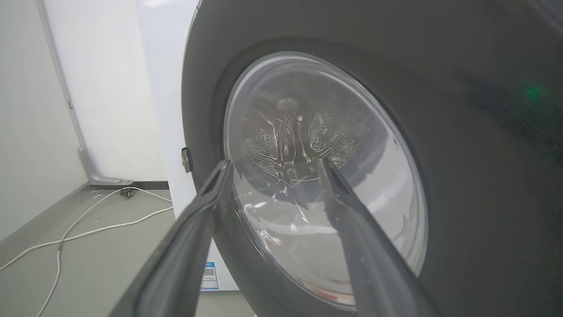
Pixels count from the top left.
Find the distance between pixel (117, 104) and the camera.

Approximately 962 millimetres

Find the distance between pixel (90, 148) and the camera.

Approximately 1039 millimetres

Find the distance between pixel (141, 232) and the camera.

Approximately 864 millimetres

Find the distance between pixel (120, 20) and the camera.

Approximately 832 millimetres

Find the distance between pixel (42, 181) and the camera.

Approximately 840 millimetres

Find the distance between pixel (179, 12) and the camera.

Approximately 351 millimetres

